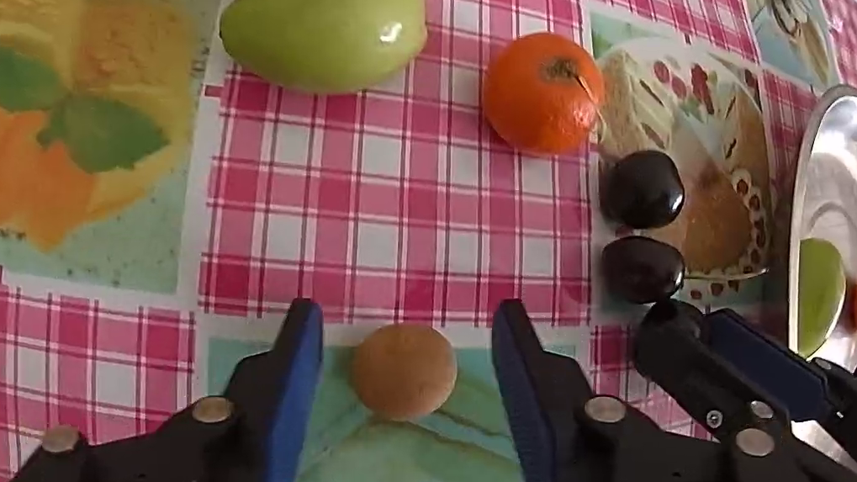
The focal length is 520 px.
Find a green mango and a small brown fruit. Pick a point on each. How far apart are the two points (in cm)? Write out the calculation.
Green mango: at (331, 22), depth: about 12.0 cm
Small brown fruit: at (402, 364), depth: about 12.0 cm
Difference across the image: about 8.5 cm
Depth difference = 12.0 - 12.0 = 0.0 cm
Total distance = sqrt(difference across the image^2 + depth difference^2) = sqrt(8.5^2 + 0.0^2) = 8.5 cm
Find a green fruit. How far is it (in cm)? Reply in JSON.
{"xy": [822, 280], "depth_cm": 16.5}
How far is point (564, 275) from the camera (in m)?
0.16
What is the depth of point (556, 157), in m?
0.17
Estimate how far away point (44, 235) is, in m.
0.12
